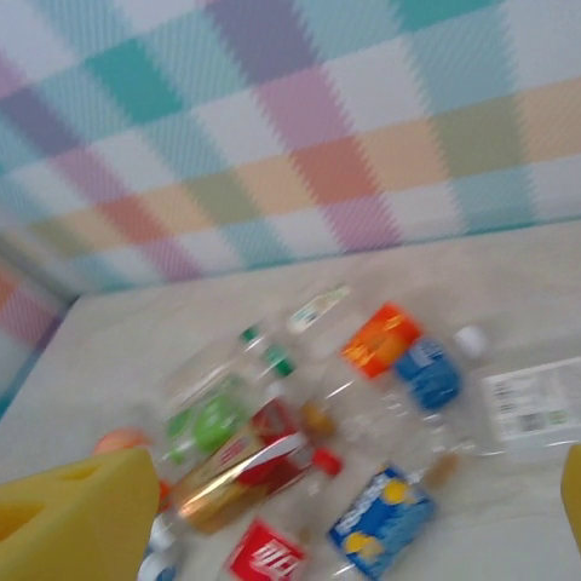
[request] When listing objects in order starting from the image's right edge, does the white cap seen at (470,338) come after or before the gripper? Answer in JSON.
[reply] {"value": "before"}
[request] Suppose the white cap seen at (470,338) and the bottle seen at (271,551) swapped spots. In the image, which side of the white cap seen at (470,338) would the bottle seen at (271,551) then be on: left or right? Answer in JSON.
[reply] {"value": "right"}
